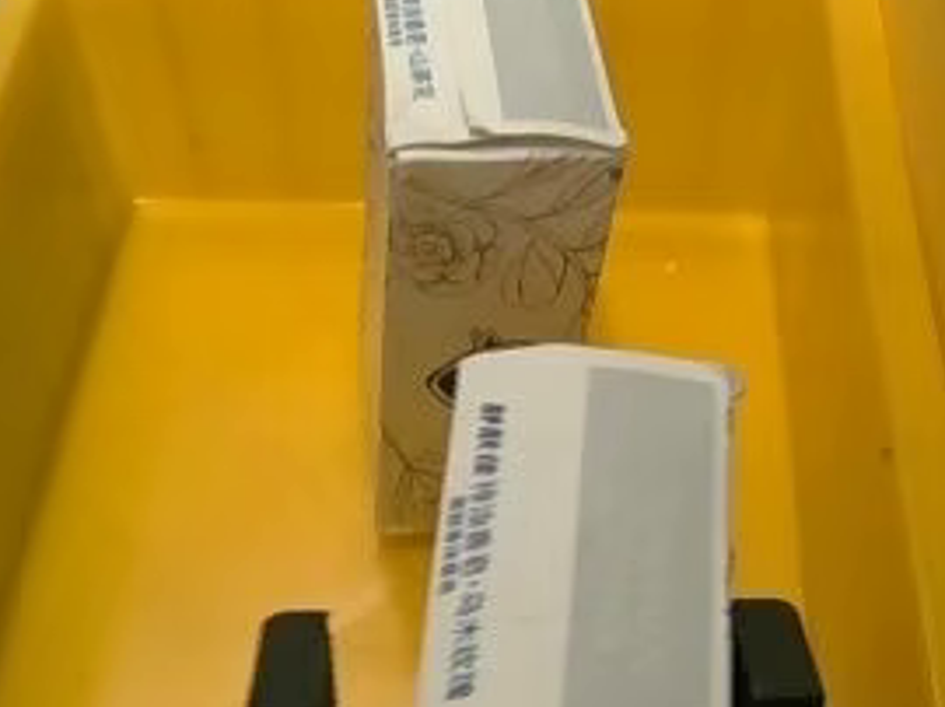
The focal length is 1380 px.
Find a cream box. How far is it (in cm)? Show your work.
Position in the image: (572, 537)
Edges: (425, 640), (726, 640)
Size in the image = 726 − 425 = 301 px
True size ≈ 3.1 cm
Depth = focal length × true size ÷ size in the image = 1380 × 3.1 ÷ 301 = 14.2 cm
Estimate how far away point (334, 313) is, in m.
0.32
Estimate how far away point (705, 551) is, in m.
0.15
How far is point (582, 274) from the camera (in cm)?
22.1
